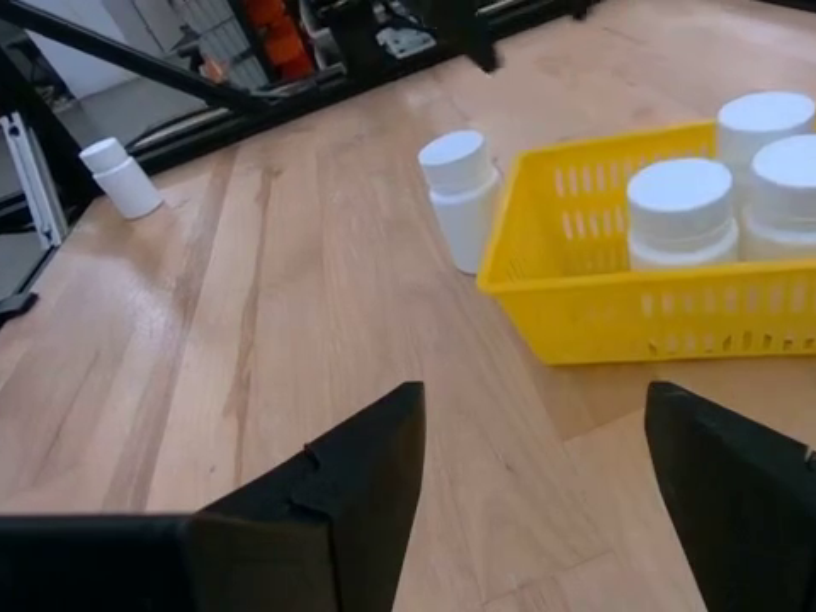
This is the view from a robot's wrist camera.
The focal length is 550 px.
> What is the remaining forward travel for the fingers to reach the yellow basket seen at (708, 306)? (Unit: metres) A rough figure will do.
The yellow basket seen at (708, 306) is 0.09 metres ahead.
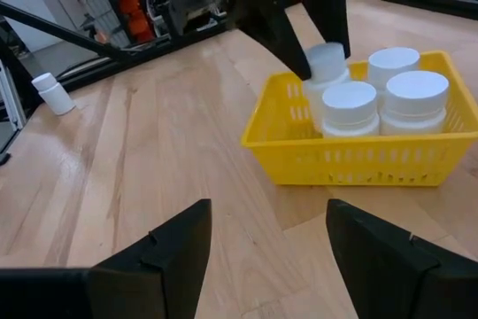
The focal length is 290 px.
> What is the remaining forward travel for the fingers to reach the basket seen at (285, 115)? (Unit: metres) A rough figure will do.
The basket seen at (285, 115) is 0.21 metres ahead.
